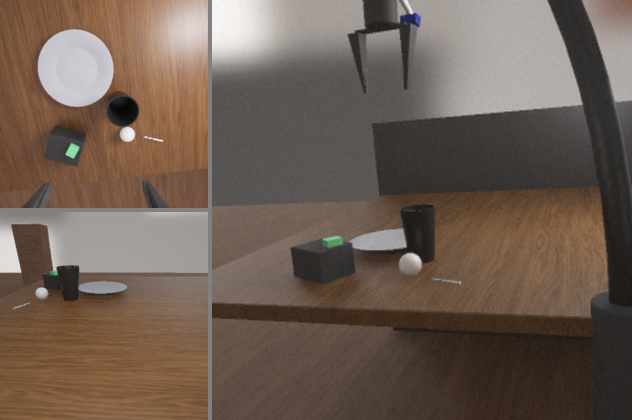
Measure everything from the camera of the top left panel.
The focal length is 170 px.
(1) Find the distance between the box at (x=63, y=144) and the camera.
Solution: 47.2 cm
(2) What distance separates the cup at (x=122, y=109) from the camera?
Solution: 48.8 cm
(3) Out of the spot at (x=120, y=188) and the ball at (x=127, y=134), which one is the farther away?
Solution: the spot at (x=120, y=188)
(4) distance from camera to the block at (x=72, y=150)?
Solution: 46.2 cm
(5) Which one is closer to the lens, the spot at (x=192, y=40) or the spot at (x=153, y=152), in this image?
Solution: the spot at (x=192, y=40)
(6) Say how far the cup at (x=122, y=109) is from the plate at (x=75, y=68).
Solution: 17.5 cm
